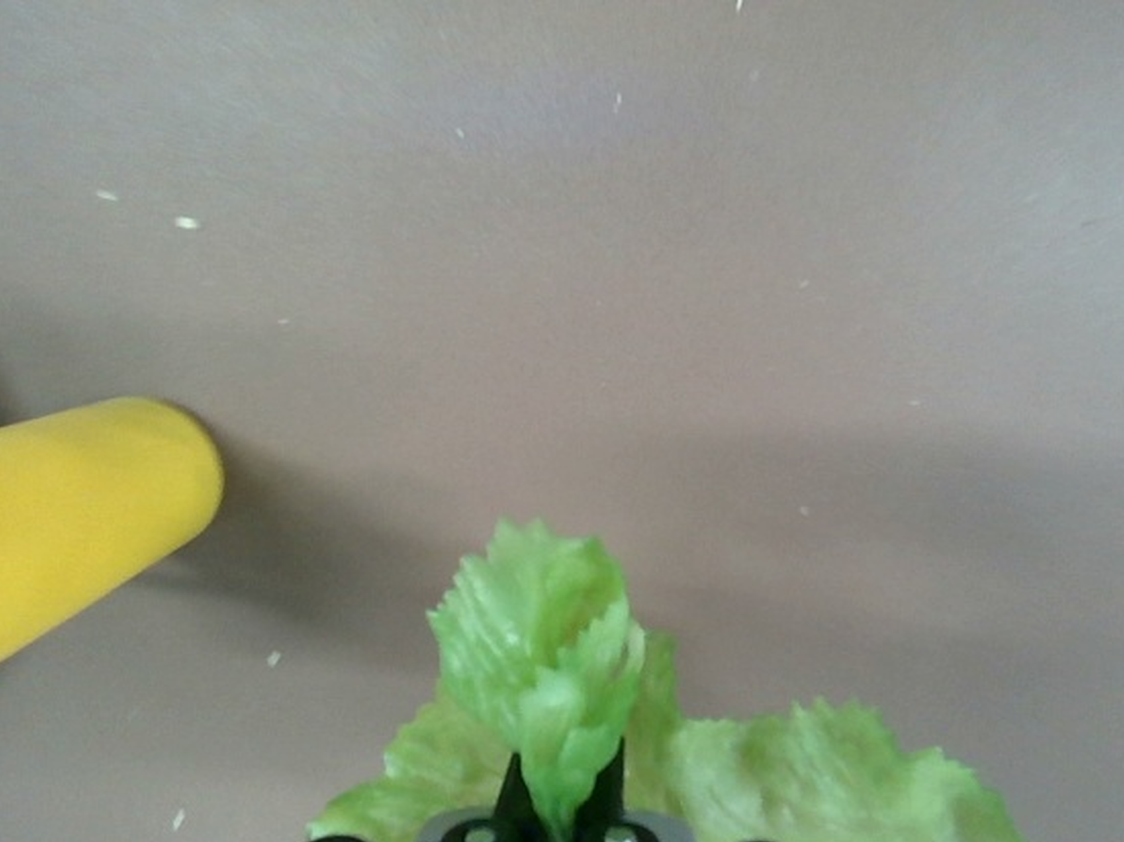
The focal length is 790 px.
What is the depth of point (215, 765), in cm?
27.1
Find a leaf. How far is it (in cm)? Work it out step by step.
Location: (550, 663)
Edges: (475, 556), (619, 748)
Size in the image = sqrt((619 - 475)^2 + (748 - 556)^2) = 240 px
Actual size: about 4.1 cm
Distance = focal length * actual size / size in the image = 790 * 4.1 / 240 = 13.5 cm
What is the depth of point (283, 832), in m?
0.278
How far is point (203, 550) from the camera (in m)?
0.250
